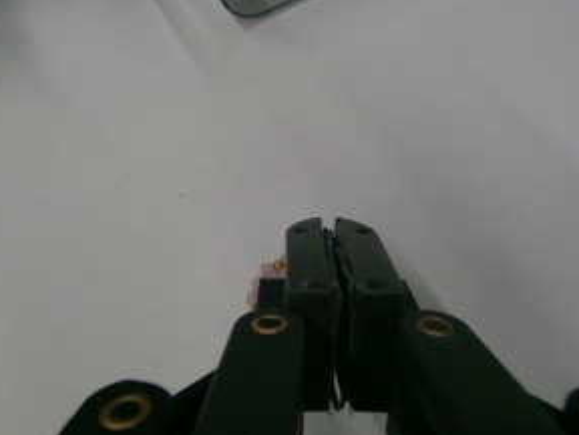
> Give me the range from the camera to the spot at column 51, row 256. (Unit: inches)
5.5 inches.
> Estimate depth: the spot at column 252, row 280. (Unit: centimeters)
12.6 centimeters.
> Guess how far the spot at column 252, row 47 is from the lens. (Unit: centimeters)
17.3 centimeters.
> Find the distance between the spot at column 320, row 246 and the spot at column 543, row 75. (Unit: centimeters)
11.3 centimeters.
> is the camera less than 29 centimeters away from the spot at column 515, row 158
Yes.
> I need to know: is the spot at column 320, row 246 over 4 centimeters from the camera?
Yes.
